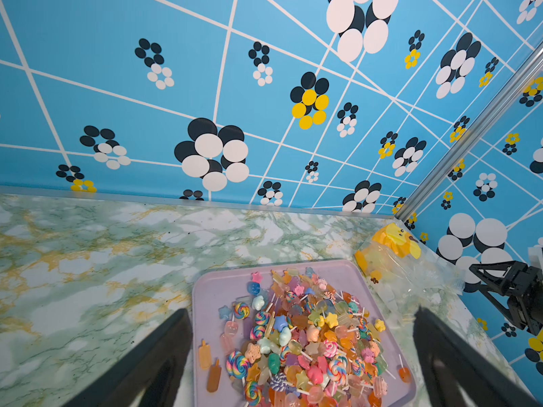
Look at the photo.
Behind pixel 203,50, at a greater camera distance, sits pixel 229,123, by 10 cm.
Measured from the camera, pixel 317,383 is 34 cm away.
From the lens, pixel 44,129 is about 41 cm away.
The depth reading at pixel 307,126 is 53 cm.
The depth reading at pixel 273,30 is 38 cm.
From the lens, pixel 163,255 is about 44 cm away.
